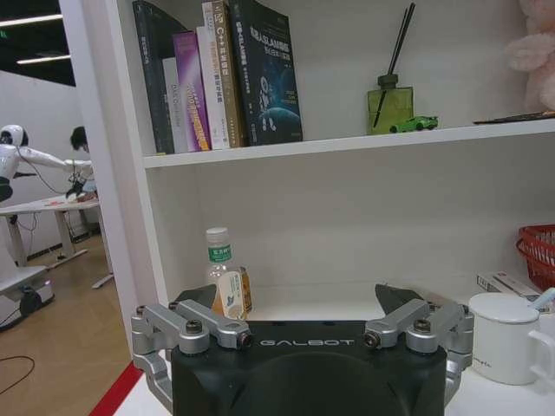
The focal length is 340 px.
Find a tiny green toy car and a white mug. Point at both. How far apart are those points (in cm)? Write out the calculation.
Tiny green toy car: at (415, 124), depth ≈ 56.8 cm
White mug: at (503, 336), depth ≈ 44.7 cm
Difference across the image ≈ 31.9 cm
Depth difference = 56.8 - 44.7 = 12.1 cm
Straight-line distance = √(difference across the image² + depth difference²) = √(31.9² + 12.1²) = 34.1 cm
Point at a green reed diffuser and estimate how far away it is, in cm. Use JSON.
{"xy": [389, 103], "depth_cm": 69.7}
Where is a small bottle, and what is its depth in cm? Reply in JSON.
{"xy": [221, 273], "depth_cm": 61.9}
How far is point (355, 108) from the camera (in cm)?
74.1
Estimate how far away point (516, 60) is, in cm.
60.4
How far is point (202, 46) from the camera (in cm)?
58.0
